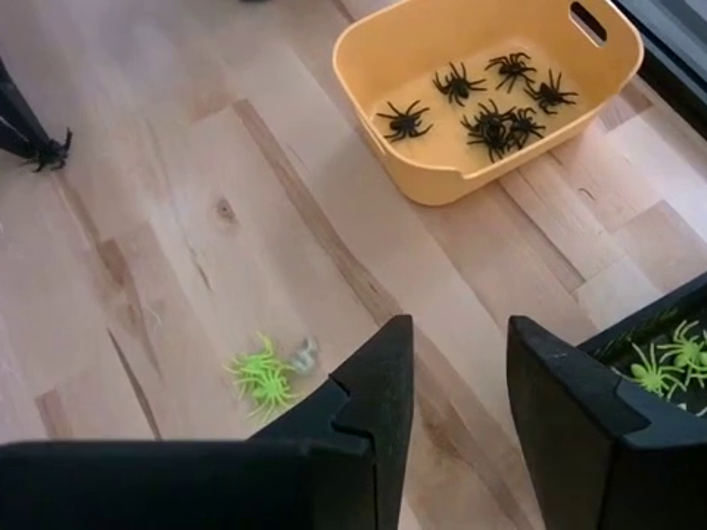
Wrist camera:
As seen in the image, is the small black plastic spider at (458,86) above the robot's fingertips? Yes.
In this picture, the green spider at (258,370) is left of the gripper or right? Left, that's it.
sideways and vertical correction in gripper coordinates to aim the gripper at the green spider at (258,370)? It's 3.7 inches to the left and 3.3 inches down in the gripper's frame.
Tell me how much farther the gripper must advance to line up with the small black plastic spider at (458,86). 9.1 inches in the pointing direction.
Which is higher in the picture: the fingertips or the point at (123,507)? The fingertips are higher in the picture.
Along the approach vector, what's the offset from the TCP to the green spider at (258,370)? About 4.5 inches along the axis.
